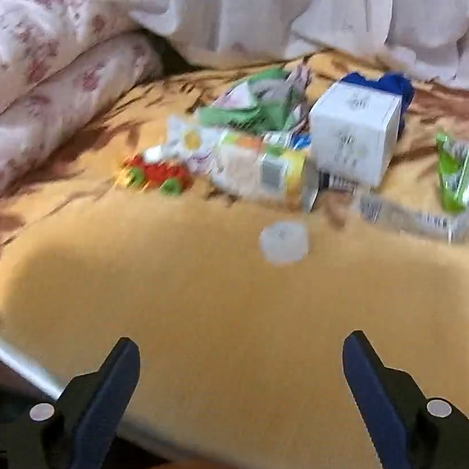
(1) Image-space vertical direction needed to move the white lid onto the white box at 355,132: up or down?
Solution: Up.
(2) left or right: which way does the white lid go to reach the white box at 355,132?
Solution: Right.
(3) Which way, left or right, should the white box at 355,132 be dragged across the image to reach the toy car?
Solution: Left.
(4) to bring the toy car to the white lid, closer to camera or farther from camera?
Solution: Closer.
